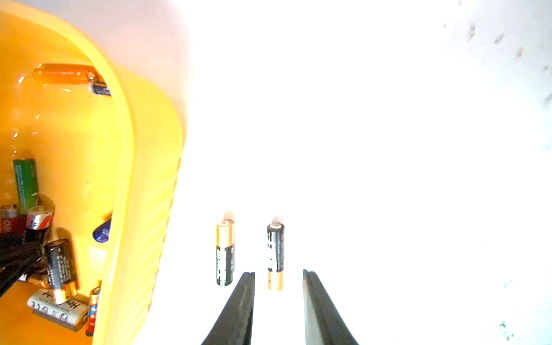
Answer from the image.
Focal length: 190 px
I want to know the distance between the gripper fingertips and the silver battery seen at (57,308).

0.209 meters.

